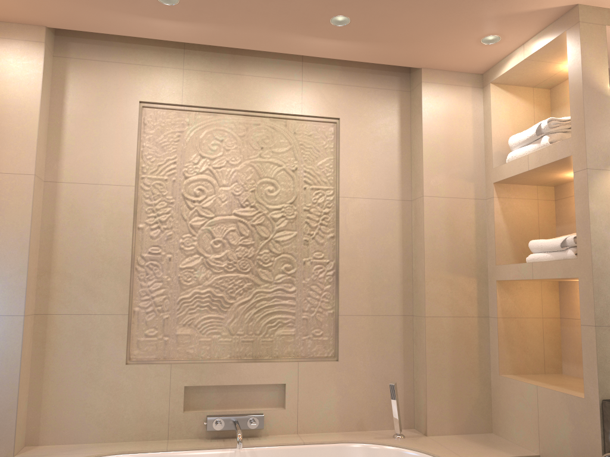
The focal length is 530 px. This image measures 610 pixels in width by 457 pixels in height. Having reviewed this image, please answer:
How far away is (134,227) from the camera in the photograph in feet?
8.70

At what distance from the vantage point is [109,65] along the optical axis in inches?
106

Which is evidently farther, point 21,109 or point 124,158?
point 124,158

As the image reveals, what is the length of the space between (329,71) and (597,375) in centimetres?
198

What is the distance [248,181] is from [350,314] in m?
0.90

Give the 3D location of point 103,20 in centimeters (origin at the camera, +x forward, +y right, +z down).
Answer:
(245, -93, -97)

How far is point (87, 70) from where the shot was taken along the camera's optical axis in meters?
2.67

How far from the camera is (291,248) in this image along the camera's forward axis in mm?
2825

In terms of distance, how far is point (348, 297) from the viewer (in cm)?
283

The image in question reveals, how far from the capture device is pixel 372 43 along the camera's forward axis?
2.64 metres

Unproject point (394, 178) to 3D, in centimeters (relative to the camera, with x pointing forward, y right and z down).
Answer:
(297, 50, -28)

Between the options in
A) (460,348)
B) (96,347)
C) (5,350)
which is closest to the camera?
(5,350)

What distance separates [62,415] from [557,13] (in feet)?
9.53

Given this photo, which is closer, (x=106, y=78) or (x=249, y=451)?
(x=249, y=451)

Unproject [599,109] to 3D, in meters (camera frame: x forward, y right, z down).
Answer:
(2.22, 1.24, -0.50)

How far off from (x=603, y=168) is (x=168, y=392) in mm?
2210

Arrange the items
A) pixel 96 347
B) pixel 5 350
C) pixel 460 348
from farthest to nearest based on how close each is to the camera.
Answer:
pixel 460 348 > pixel 96 347 > pixel 5 350

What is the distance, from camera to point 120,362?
2551 mm

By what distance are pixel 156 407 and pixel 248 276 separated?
0.77m

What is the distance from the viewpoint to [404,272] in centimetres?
292

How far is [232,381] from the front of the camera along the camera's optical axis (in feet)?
8.71

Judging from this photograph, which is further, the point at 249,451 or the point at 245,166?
the point at 245,166

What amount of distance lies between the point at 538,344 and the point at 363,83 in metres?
1.71
